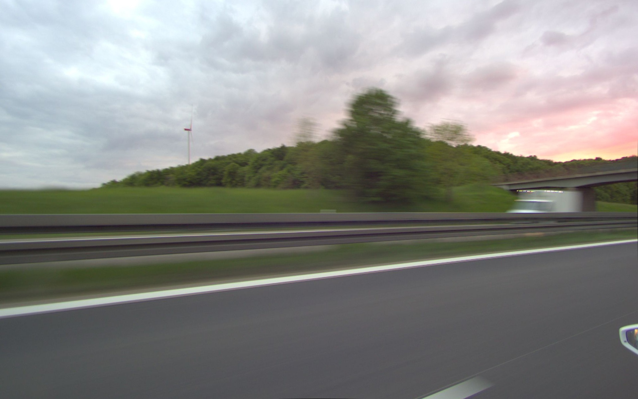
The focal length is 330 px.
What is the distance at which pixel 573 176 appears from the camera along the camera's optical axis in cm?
4230

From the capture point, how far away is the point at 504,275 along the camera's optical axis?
6.83 m

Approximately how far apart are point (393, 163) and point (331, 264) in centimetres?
2467

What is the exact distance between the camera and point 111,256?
543 centimetres

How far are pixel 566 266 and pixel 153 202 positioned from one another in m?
22.7

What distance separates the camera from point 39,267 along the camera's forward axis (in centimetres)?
610

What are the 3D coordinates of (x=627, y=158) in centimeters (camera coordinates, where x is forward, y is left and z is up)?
(3722, -3482, 477)

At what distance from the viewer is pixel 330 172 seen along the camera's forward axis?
32.0 metres

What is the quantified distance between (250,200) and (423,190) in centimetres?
1856

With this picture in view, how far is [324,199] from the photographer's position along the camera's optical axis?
30066 mm

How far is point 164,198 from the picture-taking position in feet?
76.3

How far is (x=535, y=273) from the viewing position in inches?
279

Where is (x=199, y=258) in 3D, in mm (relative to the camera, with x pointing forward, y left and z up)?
(7506, 2797, -1250)

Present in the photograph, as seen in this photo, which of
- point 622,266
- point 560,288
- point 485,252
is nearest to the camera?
point 560,288

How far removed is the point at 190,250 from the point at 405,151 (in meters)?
27.7

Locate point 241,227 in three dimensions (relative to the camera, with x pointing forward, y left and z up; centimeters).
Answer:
(861, 210, -64)

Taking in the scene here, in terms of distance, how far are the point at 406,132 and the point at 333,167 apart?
832cm

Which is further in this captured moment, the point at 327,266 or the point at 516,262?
the point at 516,262

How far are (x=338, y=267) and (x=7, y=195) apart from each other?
75.0 feet

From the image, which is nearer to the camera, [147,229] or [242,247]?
[242,247]

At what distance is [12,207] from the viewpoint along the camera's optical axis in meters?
18.4

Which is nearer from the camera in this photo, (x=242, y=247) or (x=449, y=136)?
(x=242, y=247)

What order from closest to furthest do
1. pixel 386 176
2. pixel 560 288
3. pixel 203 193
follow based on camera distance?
pixel 560 288 < pixel 203 193 < pixel 386 176
